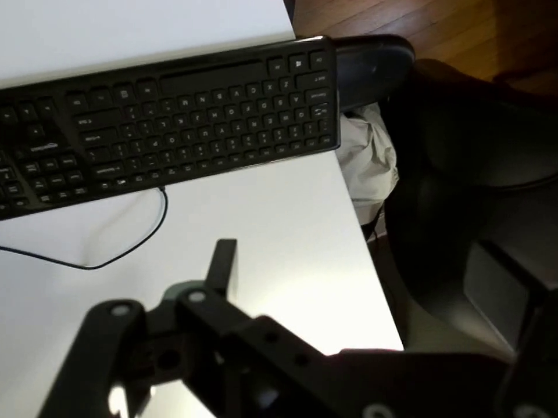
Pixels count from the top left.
Input: what is distance between the keyboard @ column 127, row 125 and point column 90, row 21
[1] 820 mm
[2] 104 mm
[3] 207 mm
[4] 411 mm
Output: 2
Input: Give me the range from the camera to the keyboard @ column 127, row 125.
[1] 455 mm
[2] 209 mm
Output: 1
Input: Tell me the distance between point column 476, row 58 and point column 392, row 40.
[1] 1035 mm
[2] 480 mm
[3] 2232 mm
Output: 1
Input: From the camera, how far is point column 90, row 21?
[1] 411 mm
[2] 225 mm
Output: 1
